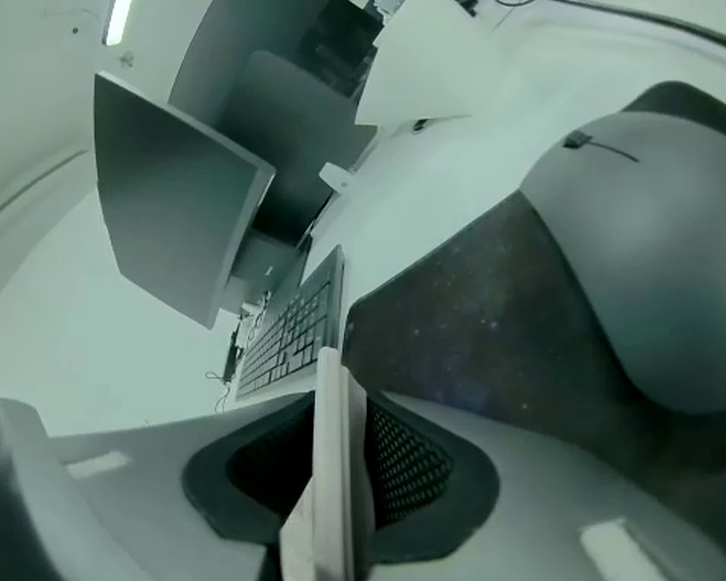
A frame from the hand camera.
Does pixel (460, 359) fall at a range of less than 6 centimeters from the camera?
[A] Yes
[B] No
[B]
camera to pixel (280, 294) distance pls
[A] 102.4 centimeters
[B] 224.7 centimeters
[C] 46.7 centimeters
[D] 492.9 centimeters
[C]
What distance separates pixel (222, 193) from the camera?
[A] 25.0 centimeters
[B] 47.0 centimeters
[A]
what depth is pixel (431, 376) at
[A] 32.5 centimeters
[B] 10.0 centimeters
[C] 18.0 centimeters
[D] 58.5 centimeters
[B]
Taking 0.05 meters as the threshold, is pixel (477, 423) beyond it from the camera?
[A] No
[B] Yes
[B]
